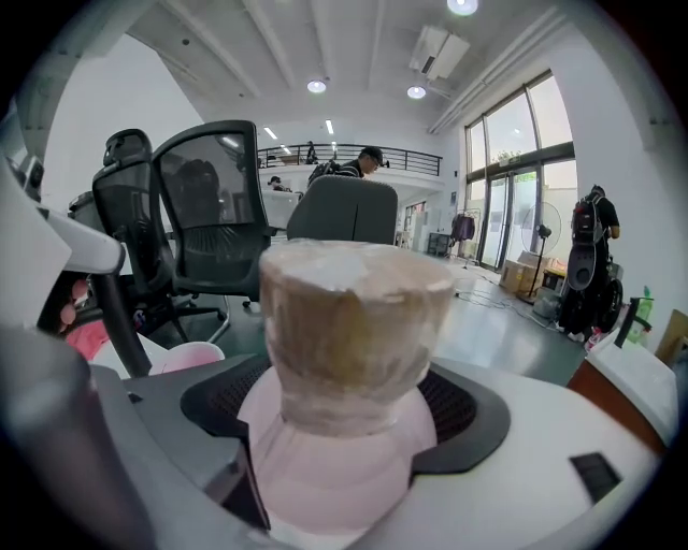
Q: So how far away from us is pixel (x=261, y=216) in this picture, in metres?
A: 0.51
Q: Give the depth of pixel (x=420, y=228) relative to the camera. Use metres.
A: 5.04
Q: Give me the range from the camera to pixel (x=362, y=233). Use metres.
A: 0.55
